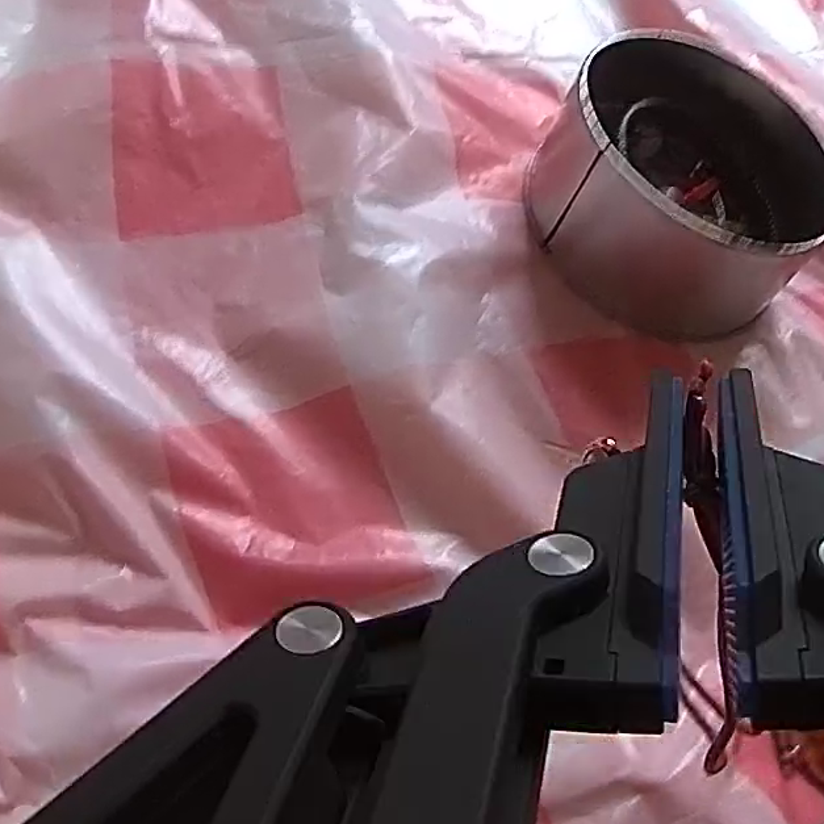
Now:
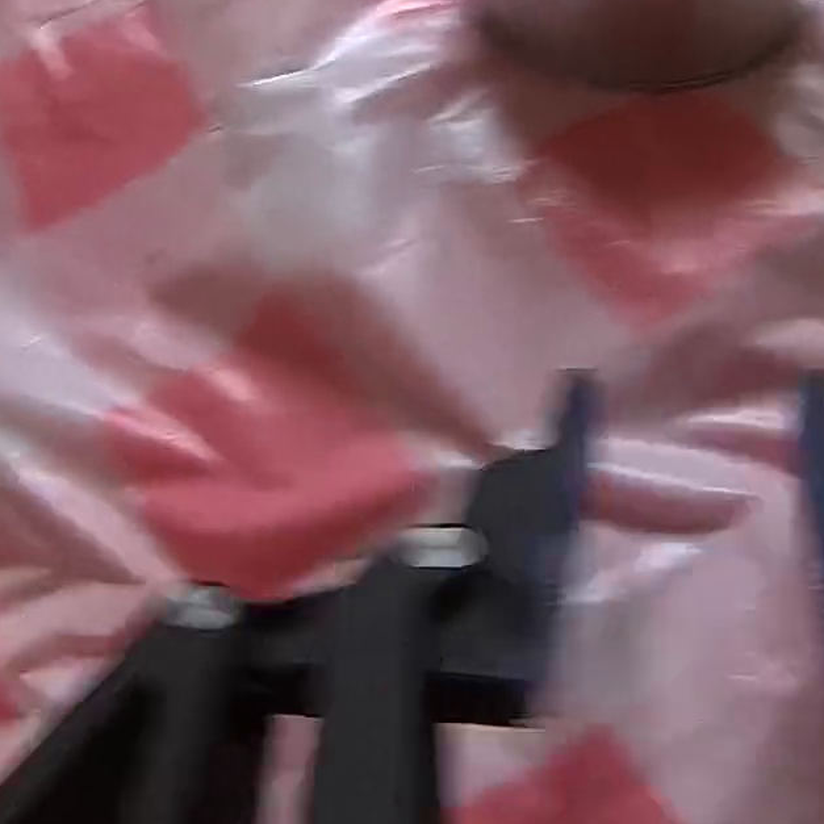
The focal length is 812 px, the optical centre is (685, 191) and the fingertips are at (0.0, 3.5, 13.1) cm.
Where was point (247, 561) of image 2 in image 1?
[265, 591]
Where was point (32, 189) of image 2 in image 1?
[127, 196]
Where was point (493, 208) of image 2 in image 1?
[518, 386]
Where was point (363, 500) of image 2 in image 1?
[376, 572]
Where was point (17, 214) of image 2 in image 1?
[109, 213]
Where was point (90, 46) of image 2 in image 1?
[207, 86]
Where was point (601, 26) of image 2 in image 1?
[621, 271]
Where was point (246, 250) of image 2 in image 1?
[327, 344]
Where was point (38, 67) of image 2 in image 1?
[158, 83]
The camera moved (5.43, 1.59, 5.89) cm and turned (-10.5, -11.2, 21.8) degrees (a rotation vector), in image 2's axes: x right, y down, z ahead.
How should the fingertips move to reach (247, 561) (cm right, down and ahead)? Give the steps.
Match in image 1: (265, 591)
Lens distortion: too large to triangulate
Depth by eye ≈ 12.9 cm
Right of the camera ≈ -8.5 cm
Down from the camera ≈ 7.2 cm
From the fingertips = (right, down, depth) - fingertips = (-8.5, 7.2, 12.9) - (0.0, 3.5, 13.1) = (-8.5, 3.7, -0.2) cm
Between the fingers? no
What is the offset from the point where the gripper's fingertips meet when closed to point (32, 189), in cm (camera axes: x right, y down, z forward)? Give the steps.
Match in image 1: (127, 196)
Lens distortion: too large to triangulate
Depth by eye ≈ 15.7 cm
Right of the camera ≈ -16.6 cm
Down from the camera ≈ 0.0 cm
From the fingertips = (right, down, depth) - fingertips = (-16.6, 0.0, 15.7) - (0.0, 3.5, 13.1) = (-16.6, -3.5, 2.6) cm
Between the fingers? no
